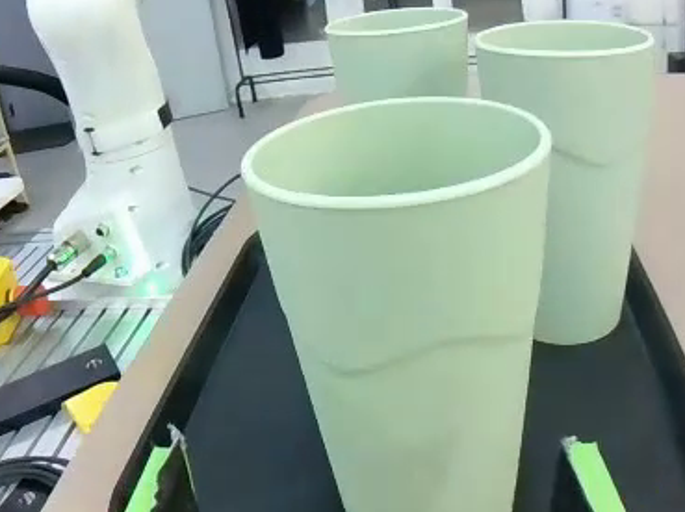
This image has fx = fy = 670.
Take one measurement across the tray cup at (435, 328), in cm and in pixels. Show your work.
Physical size ≈ 7.2 cm
Edges: (301, 368), (538, 299)
Size in pixels = sqrt((538 - 301)^2 + (368 - 299)^2) = 247 px
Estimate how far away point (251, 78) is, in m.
4.05
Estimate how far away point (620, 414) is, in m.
0.30
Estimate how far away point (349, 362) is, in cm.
18.1
